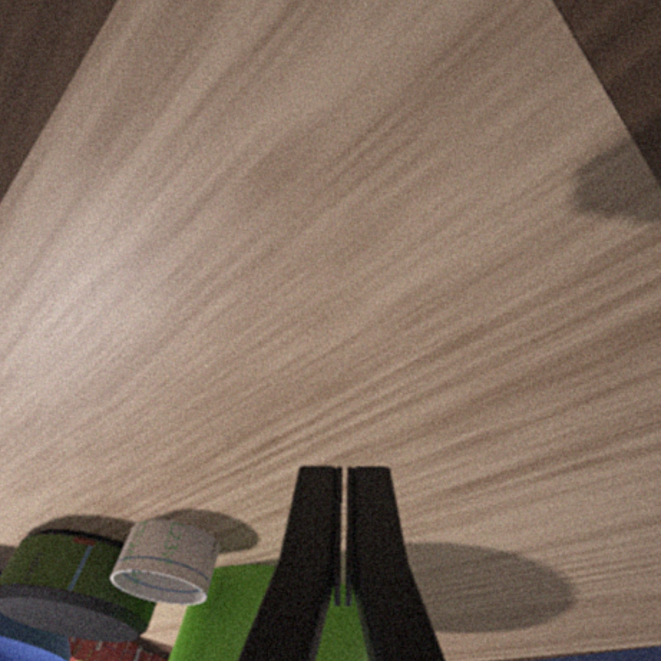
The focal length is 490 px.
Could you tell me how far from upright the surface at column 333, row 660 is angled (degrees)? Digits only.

1

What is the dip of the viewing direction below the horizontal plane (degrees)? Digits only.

45

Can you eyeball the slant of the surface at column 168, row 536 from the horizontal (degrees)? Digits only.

89

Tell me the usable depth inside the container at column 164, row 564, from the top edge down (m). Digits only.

0.019

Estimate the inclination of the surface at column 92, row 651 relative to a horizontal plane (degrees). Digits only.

90

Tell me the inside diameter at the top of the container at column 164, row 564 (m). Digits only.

0.046

